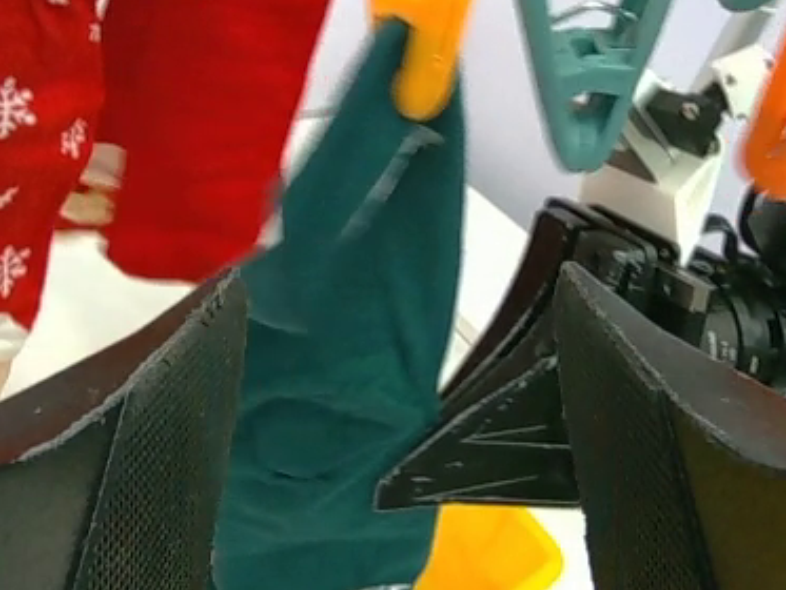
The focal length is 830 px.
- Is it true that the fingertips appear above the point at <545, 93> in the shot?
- no
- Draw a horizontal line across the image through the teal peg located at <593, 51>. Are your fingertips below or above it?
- below
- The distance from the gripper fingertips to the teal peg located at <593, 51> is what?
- 2.5 inches
